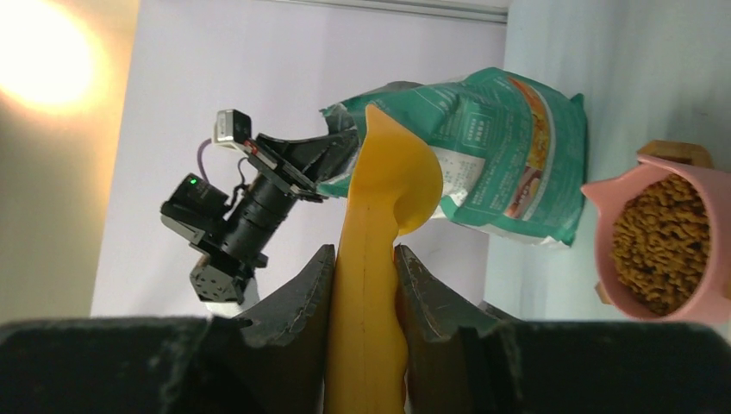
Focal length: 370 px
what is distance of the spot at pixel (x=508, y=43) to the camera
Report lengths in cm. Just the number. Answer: 85.7
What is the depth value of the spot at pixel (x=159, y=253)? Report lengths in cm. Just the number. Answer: 89.1
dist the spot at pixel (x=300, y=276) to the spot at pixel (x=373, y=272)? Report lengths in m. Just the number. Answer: 0.023
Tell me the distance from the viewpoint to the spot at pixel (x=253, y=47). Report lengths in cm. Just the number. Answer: 93.4
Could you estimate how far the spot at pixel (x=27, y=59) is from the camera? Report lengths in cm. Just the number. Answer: 124.0
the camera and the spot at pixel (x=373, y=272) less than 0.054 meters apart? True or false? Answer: False.
